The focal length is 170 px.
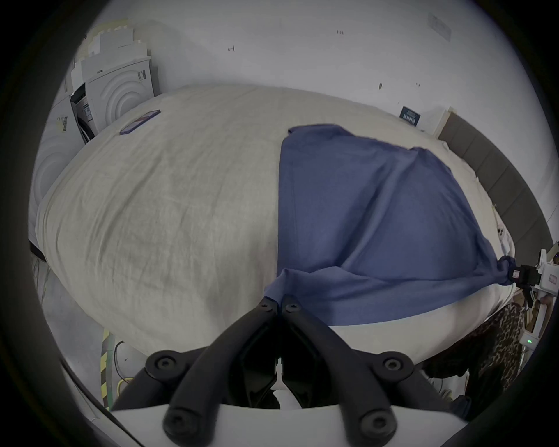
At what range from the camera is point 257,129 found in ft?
1.015

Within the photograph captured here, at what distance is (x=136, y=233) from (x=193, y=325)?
133mm

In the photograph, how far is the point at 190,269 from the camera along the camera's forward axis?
0.142 metres

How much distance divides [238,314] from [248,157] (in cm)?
22.4

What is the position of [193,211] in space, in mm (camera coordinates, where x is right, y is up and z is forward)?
(-104, 15, 180)

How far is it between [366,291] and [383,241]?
0.244 ft

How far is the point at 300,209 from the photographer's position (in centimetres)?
19.8

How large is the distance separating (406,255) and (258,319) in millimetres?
211

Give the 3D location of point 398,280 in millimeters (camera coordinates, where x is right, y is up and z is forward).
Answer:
(145, -69, 160)

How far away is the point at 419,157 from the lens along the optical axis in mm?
346

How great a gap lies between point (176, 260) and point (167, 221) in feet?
0.180

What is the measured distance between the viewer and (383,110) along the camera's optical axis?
31.91 inches

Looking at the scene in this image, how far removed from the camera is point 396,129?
0.518m

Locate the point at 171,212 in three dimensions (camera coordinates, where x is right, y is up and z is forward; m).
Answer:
(-0.135, 0.014, 0.176)

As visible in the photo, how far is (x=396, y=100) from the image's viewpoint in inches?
28.76

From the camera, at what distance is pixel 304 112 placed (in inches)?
16.34

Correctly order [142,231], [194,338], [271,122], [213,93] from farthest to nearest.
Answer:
[213,93], [271,122], [142,231], [194,338]

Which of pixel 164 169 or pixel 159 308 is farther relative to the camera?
pixel 164 169

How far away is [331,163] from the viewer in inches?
10.14

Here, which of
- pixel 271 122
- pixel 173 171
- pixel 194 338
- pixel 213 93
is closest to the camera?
pixel 194 338

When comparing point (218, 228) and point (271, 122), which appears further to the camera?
point (271, 122)

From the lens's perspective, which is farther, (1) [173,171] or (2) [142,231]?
(1) [173,171]

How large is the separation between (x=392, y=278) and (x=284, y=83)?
116.5 centimetres
